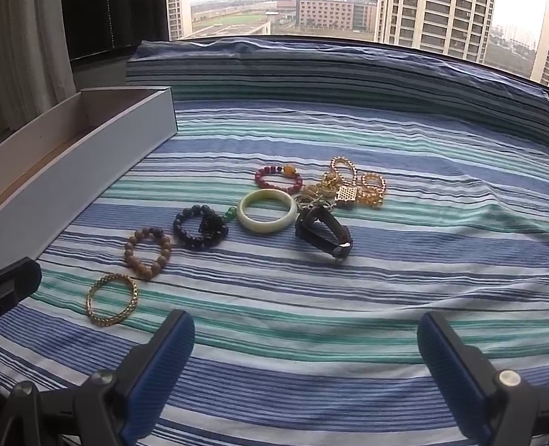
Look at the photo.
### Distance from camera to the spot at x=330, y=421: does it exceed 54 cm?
no

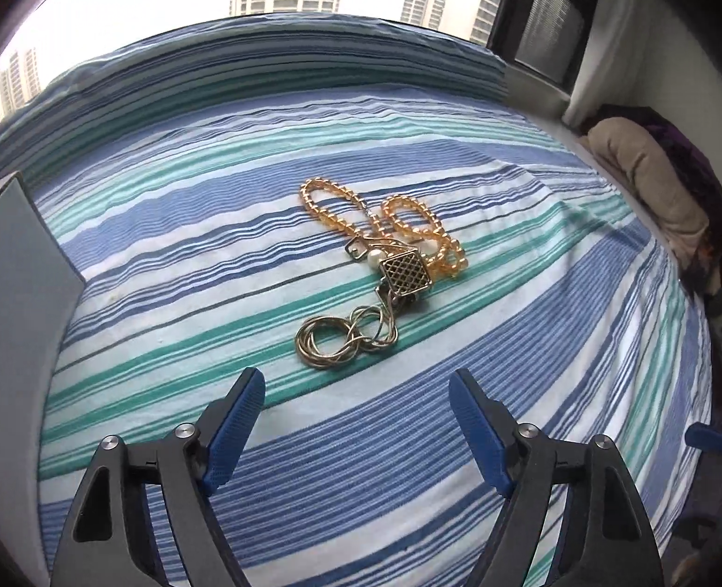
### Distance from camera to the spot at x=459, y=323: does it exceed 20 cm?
no

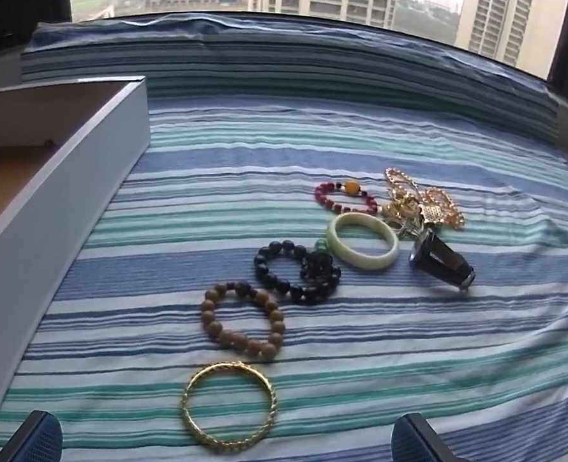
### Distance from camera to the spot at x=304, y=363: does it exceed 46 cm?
no

